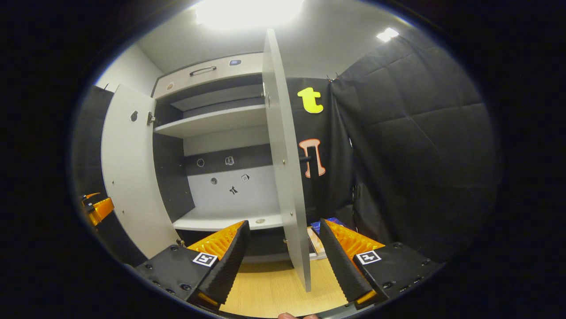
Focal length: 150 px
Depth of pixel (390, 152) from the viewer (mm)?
Looks like 630 mm.
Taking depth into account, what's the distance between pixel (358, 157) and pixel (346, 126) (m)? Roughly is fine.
That's roughly 0.29 m.
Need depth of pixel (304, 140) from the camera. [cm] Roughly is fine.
Estimated at 100 cm.
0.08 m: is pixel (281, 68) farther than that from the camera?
yes
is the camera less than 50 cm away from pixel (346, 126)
no
